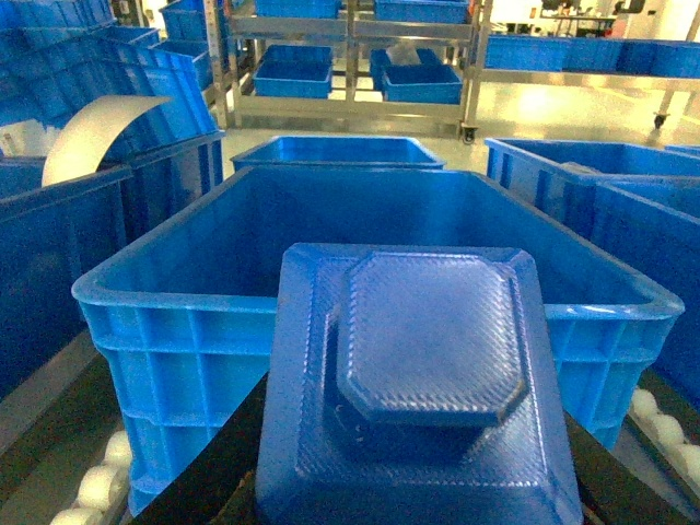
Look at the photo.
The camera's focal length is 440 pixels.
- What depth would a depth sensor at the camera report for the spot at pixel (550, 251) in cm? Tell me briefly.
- 35.5 centimetres from the camera.
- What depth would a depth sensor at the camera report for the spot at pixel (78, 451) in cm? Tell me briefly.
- 34.2 centimetres from the camera.
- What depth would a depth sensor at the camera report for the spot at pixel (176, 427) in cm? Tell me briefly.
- 23.9 centimetres from the camera.
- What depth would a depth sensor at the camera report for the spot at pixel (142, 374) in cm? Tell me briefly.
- 22.6 centimetres from the camera.
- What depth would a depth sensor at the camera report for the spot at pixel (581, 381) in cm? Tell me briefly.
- 23.4 centimetres from the camera.
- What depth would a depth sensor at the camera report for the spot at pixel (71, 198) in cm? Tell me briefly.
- 44.4 centimetres from the camera.
